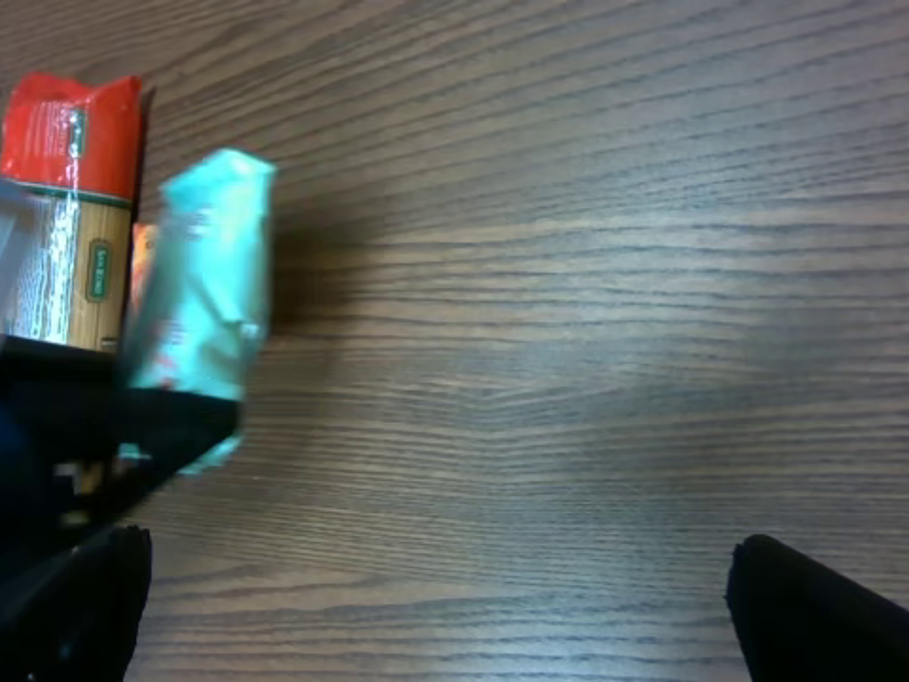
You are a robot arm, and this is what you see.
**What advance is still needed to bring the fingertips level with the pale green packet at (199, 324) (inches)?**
5.0 in.

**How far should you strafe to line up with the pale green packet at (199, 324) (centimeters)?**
Left by 8.5 cm.

